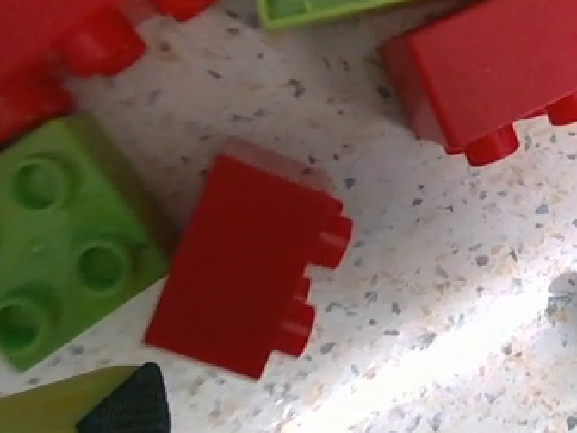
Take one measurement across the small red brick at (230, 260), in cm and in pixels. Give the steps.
Physical size ≈ 2.2 cm
Opposite edges: (179, 240), (308, 293)
Apparent size = √((308 − 179)² + (293 − 240)²) = 139 px
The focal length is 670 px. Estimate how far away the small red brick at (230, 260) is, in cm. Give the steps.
Depth = focal length × physical size / apparent size = 670 × 2.2 / 139 = 10.6 cm
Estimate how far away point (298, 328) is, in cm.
10.6
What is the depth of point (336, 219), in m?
0.108
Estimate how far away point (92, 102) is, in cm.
12.5
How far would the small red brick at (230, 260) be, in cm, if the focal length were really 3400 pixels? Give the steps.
Depth = focal length × physical size / apparent size = 3400 × 2.2 / 139 = 53.8 cm
